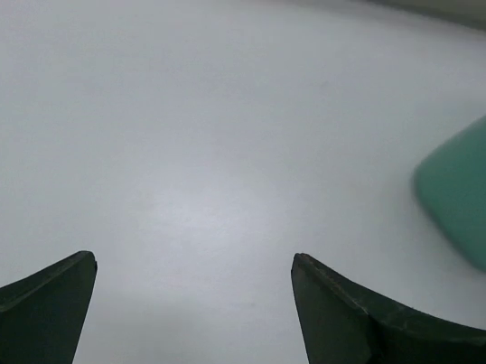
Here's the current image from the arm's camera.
Question: For alignment with the teal bin @ (457,181), is a left correction of the hand required?
Answer: no

Question: How far does the teal bin @ (457,181) lie from the point of view of this shot in m?
Answer: Around 0.390 m.

